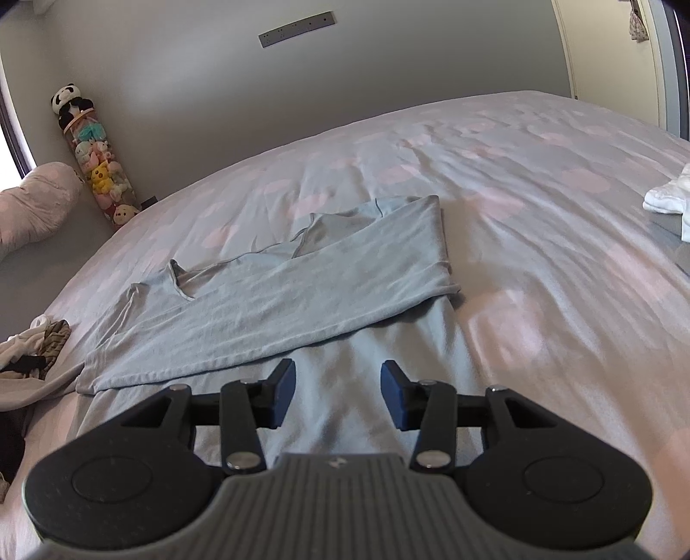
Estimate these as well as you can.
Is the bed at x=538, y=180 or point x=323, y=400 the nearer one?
Point x=323, y=400.
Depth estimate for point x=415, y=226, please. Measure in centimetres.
Around 31 cm.
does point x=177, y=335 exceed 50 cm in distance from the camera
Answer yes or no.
No.
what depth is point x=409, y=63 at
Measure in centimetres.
Around 148 cm.
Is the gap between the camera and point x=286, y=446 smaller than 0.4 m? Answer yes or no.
Yes.
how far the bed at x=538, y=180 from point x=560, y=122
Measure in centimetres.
Around 34 cm.
